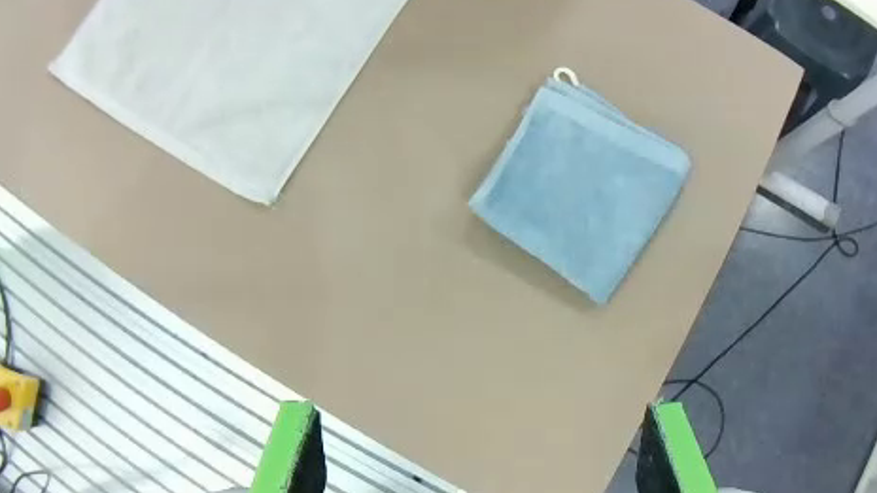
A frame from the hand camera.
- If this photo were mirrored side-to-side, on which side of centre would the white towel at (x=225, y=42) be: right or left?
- right
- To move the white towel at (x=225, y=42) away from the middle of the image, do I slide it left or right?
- left
